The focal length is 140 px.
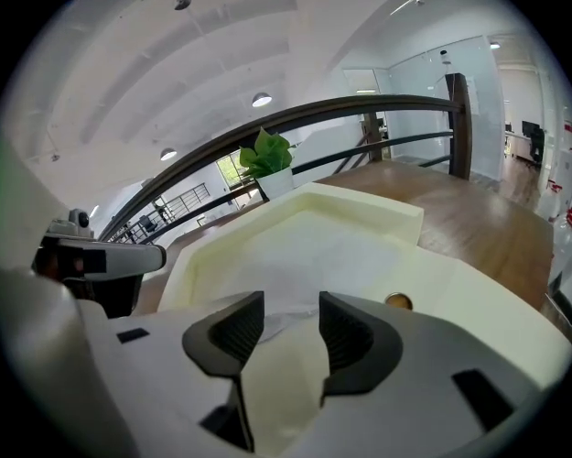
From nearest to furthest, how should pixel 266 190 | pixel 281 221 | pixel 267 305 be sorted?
pixel 267 305
pixel 281 221
pixel 266 190

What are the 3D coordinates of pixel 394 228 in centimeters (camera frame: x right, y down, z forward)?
(13.5, 0.0, 14.6)

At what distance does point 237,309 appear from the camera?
0.070 m

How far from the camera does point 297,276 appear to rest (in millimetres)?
174

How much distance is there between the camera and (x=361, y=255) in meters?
0.162

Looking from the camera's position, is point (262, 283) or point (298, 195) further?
point (298, 195)

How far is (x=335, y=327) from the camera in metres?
0.071

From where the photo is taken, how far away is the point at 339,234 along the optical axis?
8.19 inches

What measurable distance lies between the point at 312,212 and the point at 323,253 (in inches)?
4.52

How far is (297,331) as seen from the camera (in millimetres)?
119

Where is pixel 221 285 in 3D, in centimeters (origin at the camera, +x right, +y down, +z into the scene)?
(-9.9, 8.6, 19.3)

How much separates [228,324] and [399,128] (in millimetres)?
4392

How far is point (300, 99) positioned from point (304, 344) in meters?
5.546

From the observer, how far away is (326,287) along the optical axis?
148mm

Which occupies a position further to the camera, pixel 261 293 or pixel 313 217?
pixel 313 217

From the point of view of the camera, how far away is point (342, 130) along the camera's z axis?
1.772 m

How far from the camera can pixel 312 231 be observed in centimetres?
23.7

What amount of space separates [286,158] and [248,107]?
558.6 cm

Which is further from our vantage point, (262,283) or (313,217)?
(313,217)

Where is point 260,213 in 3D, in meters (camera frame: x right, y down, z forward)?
(-0.048, -0.028, 0.258)

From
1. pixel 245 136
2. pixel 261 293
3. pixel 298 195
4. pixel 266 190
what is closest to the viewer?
pixel 261 293

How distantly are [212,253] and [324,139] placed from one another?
7.322 ft

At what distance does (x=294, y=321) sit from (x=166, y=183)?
0.709m
